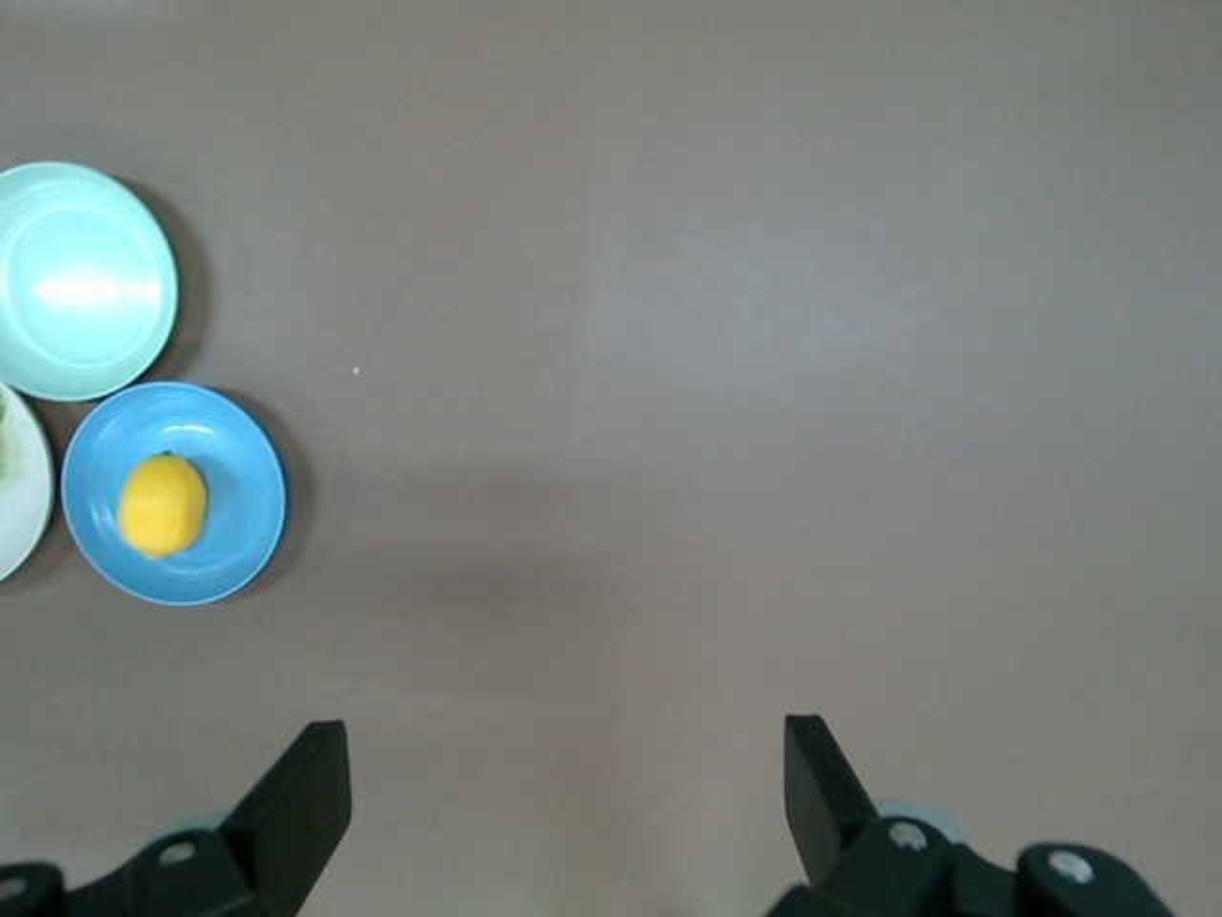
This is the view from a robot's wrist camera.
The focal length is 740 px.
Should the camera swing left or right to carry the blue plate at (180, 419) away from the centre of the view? Right
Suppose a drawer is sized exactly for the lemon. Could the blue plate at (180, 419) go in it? No
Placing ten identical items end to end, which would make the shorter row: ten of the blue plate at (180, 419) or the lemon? The lemon
